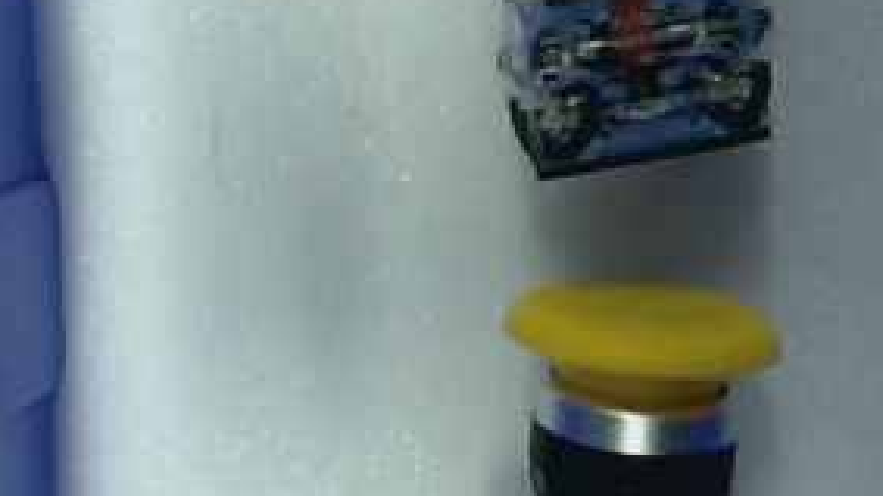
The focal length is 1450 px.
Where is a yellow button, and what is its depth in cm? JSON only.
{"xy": [631, 329], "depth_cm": 19.8}
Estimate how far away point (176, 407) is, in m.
0.227
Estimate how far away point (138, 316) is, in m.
0.226
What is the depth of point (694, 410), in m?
0.197
